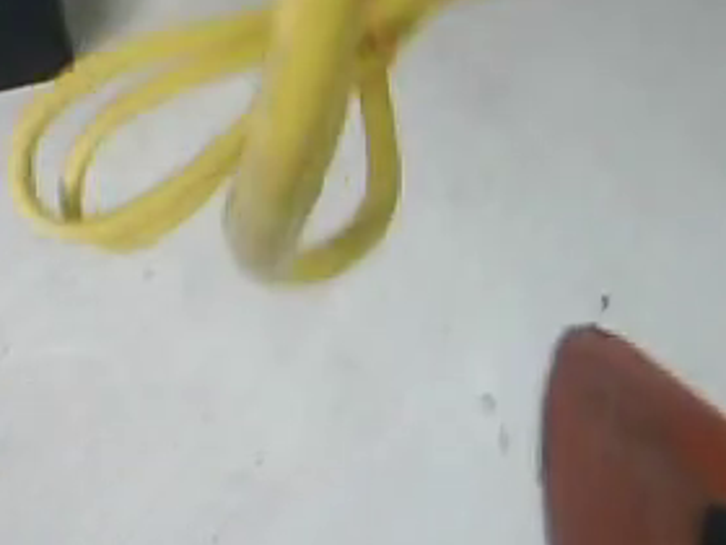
Question: Depth of the point at <55, 400> from the viewer? No need to be exact.
Answer: That's 0.26 metres.

Question: Range to the point at <224, 535>? No need to be exact.
Answer: Approximately 0.28 metres.

Question: For this image, is the camera closer to the point at <714, 522> or not, when compared with the point at <312, 541>? True or false?
Answer: True.

Question: How far apart are the point at <224, 535> and the point at <714, 522> in real space, point to point? No need to be exact.
Answer: Best guess: 0.20 metres.

Question: What is the direct line distance between the point at <312, 541> and the point at <55, 400>? No need to be exact.
Answer: My estimate is 0.06 metres.

Question: At what distance from the camera does the point at <395, 203> appear? No need to be exact.
Answer: It's roughly 0.28 metres from the lens.

Question: depth from camera for the point at <141, 375>
No need to be exact.
Answer: Roughly 0.27 metres.

Question: How far away from the viewer does the point at <680, 502> sit? No need to be exact.
Answer: Estimated at 0.10 metres.

